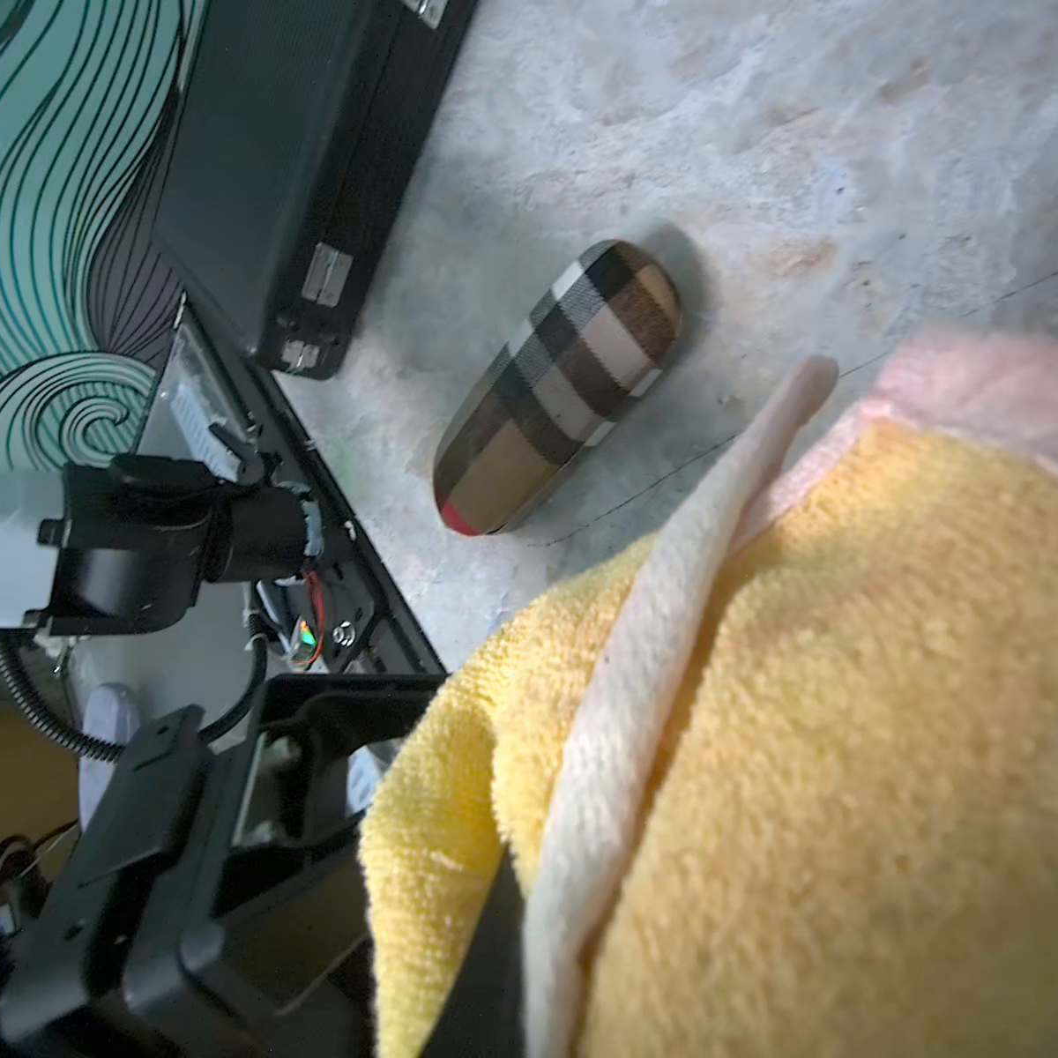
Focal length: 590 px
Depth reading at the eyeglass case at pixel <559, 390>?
About 274 millimetres
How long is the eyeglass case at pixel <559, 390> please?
About 162 millimetres
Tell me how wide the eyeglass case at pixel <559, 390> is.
About 64 millimetres
